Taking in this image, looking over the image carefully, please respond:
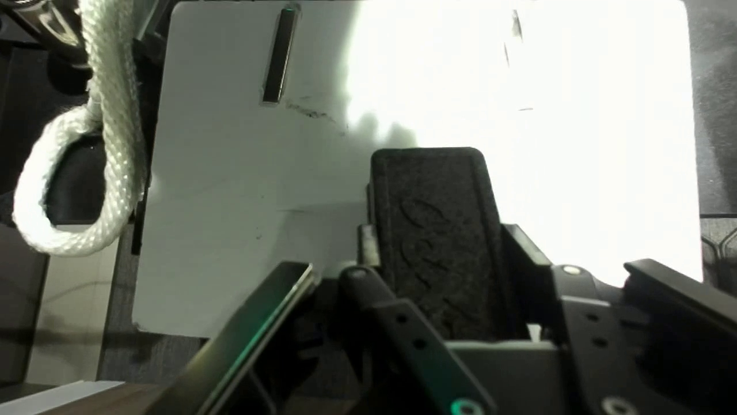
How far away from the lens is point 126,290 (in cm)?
129.8

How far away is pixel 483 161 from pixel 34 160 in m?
0.312

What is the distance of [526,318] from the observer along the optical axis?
5.53 inches

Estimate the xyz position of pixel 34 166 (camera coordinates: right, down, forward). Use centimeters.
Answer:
(-23.7, -2.9, 30.1)

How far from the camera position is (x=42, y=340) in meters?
1.273

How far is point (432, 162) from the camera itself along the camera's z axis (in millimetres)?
172

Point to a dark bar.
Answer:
(280, 55)

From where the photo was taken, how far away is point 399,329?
92mm

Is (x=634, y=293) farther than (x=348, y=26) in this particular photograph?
No

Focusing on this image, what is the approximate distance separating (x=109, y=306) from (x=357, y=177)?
1.353 m

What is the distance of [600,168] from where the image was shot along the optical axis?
223 mm

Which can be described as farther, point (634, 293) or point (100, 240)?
point (100, 240)

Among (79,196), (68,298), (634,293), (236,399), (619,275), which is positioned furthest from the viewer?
(68,298)

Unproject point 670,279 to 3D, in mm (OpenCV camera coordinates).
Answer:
(85, 20, 119)

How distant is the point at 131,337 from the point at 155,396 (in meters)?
0.253

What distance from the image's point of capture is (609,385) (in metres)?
0.074

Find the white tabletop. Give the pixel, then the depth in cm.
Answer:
(224, 173), 24.5 cm

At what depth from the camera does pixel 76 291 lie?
129.6cm

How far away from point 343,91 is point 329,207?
68mm
